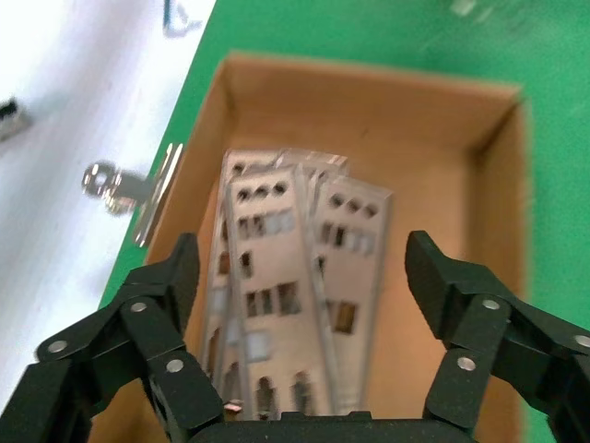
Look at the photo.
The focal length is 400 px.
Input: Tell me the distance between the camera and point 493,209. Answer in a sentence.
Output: The depth is 234 mm.
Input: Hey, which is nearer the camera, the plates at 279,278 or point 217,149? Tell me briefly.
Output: The plates at 279,278, I think.
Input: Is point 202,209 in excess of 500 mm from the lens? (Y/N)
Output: N
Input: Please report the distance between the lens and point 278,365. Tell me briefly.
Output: Close to 213 mm.
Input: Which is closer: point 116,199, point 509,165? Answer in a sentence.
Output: Pretty sure it's point 509,165.
